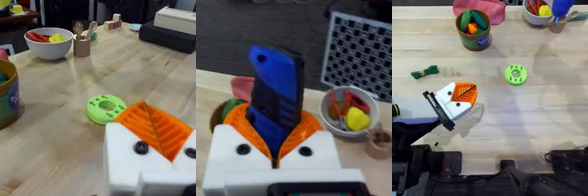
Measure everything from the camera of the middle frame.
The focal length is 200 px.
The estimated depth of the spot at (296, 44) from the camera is 2.35 metres.
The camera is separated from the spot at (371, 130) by 0.53 metres.
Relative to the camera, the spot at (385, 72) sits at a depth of 1.54 metres.
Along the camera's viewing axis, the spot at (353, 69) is 1.65 metres out.
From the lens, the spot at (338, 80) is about 1.74 metres away.
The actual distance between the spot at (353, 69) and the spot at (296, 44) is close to 0.92 metres.
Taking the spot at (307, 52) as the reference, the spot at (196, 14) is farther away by 0.72 metres.
